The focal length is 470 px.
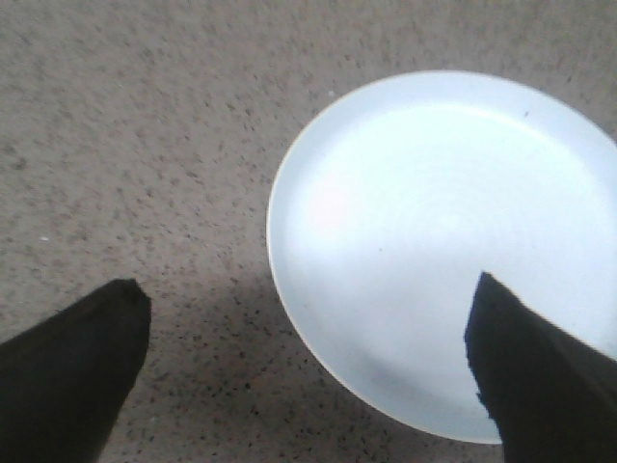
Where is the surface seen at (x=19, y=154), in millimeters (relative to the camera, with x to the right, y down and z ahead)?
(-157, -30, 258)

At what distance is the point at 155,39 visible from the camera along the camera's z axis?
0.295m

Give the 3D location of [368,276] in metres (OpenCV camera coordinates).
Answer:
(0.029, 0.032, 0.228)

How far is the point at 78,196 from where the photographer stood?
0.811ft

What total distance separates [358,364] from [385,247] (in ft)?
0.190

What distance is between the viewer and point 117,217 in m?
0.242

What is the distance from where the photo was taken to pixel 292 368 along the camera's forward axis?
21.1 cm

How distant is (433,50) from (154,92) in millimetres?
169

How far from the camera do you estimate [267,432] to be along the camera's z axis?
7.84 inches

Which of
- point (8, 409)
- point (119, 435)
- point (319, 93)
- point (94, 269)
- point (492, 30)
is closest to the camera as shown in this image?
point (8, 409)

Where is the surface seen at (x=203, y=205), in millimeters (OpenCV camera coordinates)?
(-55, -2, 245)

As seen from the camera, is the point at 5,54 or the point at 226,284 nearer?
the point at 226,284

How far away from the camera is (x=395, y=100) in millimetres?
262

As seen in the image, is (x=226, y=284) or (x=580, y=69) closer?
(x=226, y=284)

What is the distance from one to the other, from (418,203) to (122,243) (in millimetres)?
151

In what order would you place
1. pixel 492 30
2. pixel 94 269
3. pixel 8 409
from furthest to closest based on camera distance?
pixel 492 30 → pixel 94 269 → pixel 8 409

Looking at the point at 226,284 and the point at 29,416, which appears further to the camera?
the point at 226,284

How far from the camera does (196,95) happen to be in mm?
276

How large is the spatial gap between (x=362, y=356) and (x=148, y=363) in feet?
0.310

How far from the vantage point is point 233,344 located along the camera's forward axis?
0.215m

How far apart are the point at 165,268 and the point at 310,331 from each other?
3.12 inches

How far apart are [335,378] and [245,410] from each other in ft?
0.134

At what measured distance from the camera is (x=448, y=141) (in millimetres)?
261
